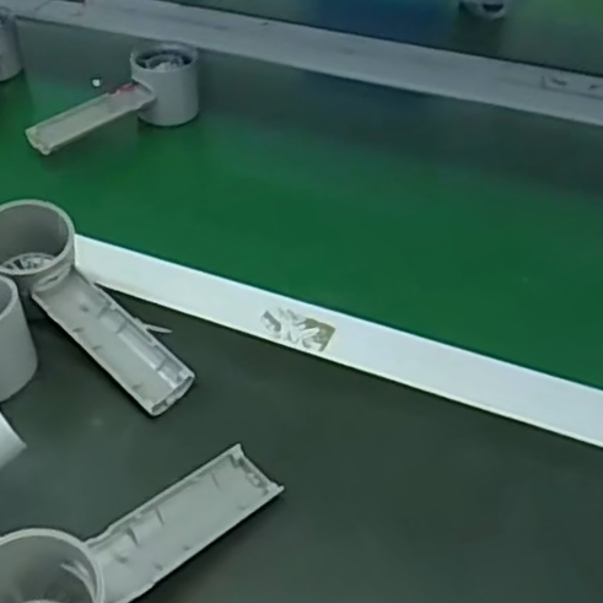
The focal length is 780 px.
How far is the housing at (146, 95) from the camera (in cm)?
65.1
